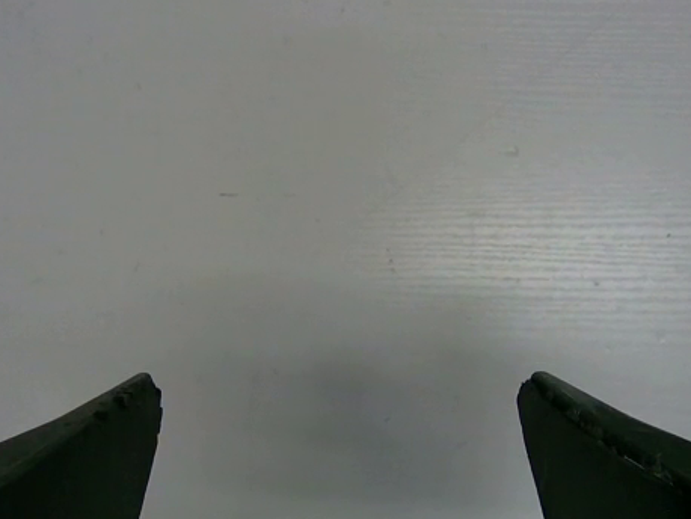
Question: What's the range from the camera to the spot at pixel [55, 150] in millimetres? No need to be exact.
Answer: 342

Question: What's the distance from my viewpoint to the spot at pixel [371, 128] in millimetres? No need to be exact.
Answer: 308

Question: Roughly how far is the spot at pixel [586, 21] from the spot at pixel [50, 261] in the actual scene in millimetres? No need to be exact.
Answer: 312

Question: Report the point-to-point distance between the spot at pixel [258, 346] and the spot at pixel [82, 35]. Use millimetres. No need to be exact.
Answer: 204

